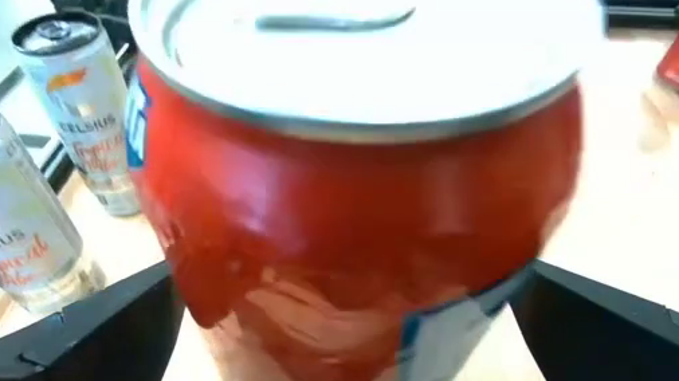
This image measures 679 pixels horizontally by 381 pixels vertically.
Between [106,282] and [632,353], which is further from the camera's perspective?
[106,282]

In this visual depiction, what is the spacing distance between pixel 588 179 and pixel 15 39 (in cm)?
47.6

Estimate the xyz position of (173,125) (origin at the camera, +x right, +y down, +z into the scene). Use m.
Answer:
(-0.024, -0.009, 0.062)

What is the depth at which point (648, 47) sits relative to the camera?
59.8cm

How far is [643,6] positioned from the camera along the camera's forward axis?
647mm

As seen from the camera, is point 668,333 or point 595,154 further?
point 595,154

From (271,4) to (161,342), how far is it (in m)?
0.070

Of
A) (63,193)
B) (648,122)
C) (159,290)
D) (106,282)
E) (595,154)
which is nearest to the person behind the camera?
(159,290)

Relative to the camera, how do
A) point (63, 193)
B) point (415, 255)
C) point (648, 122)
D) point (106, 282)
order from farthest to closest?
1. point (648, 122)
2. point (63, 193)
3. point (106, 282)
4. point (415, 255)

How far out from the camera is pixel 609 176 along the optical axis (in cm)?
42.7

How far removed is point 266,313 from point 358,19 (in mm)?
49

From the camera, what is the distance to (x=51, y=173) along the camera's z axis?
1.252ft

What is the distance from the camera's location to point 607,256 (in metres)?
0.364

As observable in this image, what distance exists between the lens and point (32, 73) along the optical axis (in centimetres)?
26.1

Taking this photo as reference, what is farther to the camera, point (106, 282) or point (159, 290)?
point (106, 282)

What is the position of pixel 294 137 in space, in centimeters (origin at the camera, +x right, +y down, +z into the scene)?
(-0.6, -0.7, 5.6)

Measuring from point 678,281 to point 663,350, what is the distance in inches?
14.07

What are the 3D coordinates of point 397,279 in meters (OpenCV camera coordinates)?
(0.008, 0.013, 0.062)

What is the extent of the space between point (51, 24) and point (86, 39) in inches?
1.28

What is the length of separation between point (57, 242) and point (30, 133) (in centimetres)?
180.7

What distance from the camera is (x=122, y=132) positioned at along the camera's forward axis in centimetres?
31.7

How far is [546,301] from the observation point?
94 millimetres

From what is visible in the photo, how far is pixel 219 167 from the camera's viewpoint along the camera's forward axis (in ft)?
0.196
